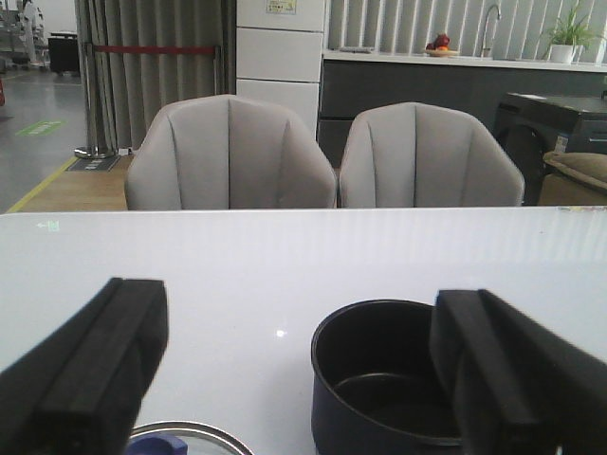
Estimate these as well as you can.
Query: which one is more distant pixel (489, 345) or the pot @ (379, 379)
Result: the pot @ (379, 379)
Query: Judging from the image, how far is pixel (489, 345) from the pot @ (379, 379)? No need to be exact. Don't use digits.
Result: forty-two centimetres
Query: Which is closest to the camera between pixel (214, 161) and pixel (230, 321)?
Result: pixel (230, 321)
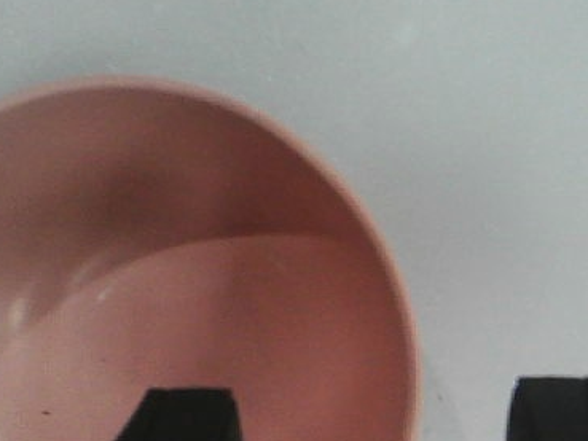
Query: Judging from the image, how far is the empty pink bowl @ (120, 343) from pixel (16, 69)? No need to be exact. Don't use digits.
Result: nine centimetres
